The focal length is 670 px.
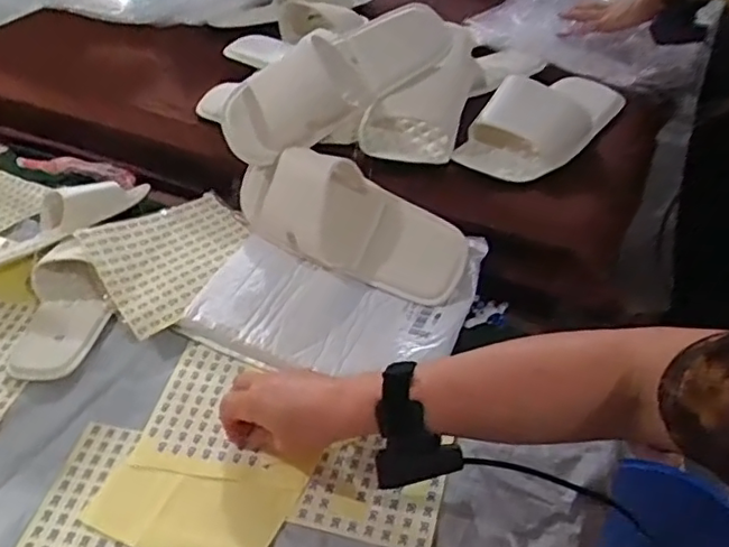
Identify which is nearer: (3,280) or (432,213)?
(432,213)

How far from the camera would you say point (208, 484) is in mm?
566

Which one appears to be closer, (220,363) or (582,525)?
(582,525)

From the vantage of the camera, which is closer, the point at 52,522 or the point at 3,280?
the point at 52,522

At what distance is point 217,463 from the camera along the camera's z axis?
1.916 feet

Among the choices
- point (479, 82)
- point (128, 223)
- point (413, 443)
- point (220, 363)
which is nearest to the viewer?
point (413, 443)

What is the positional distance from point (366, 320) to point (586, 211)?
252 millimetres

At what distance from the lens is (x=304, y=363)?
0.644 metres

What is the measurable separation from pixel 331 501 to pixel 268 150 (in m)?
0.392

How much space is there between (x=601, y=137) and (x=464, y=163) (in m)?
0.179

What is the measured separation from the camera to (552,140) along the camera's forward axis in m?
0.743

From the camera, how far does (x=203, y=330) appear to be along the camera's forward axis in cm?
67.9

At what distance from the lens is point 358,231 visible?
71.1 centimetres

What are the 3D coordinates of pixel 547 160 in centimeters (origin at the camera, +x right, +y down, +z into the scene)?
(20.5, -12.6, 74.4)

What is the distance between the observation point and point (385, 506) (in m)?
0.548

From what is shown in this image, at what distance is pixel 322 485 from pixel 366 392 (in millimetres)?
102

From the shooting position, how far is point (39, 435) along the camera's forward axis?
610 mm

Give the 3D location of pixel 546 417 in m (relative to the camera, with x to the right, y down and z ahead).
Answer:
(0.133, 0.105, 0.485)

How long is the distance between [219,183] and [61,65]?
0.388m

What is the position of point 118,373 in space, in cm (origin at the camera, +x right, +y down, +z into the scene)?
(-24.7, 10.1, 66.7)

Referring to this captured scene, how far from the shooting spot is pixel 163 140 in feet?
2.727

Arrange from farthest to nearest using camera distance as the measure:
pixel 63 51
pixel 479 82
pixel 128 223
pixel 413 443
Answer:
pixel 63 51
pixel 479 82
pixel 128 223
pixel 413 443

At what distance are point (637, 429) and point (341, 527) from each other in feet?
0.790
